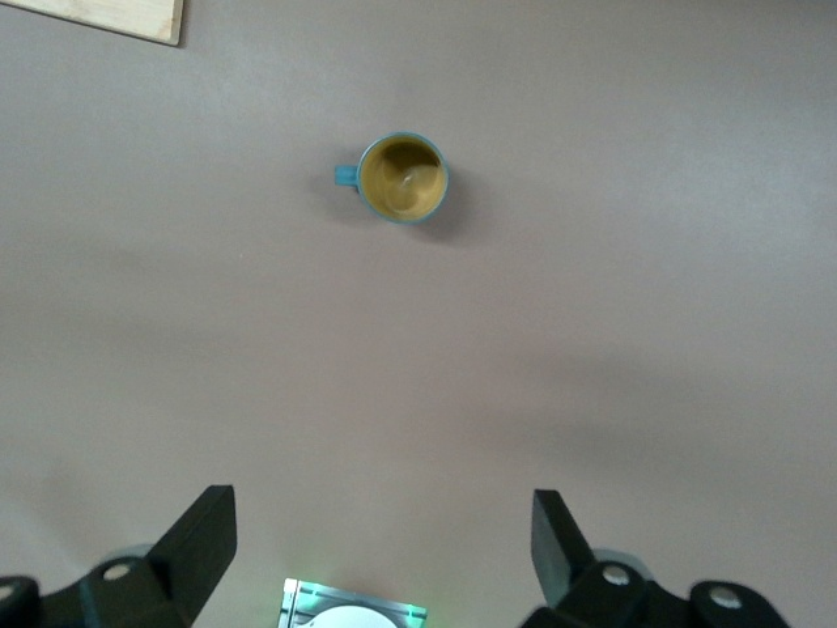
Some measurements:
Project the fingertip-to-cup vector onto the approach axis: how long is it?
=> 39.9 cm.
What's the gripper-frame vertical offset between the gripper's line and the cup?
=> Up 16.3 cm.
